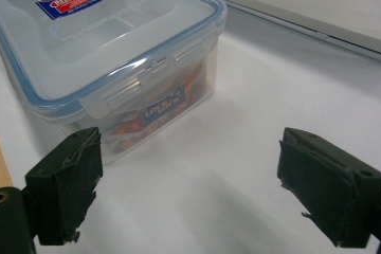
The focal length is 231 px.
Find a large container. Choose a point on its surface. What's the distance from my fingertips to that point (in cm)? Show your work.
Where the fingertips would meet: pixel (188, 140), depth ≈ 11.2 cm
Large container: pixel (106, 64), depth ≈ 11.7 cm
Ahead = object depth - fingertip depth = 11.7 - 11.2 = 0.5 cm
Right of the fingertips ≈ -4.1 cm
Down from the fingertips ≈ -3.9 cm
Straight-line distance = √(ahead² + right² + down²) = √(0.5² + (-4.1)² + (-3.9)²) = 5.7 cm
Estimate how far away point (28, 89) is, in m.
0.113
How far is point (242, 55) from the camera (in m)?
0.211
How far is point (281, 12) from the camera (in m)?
0.223
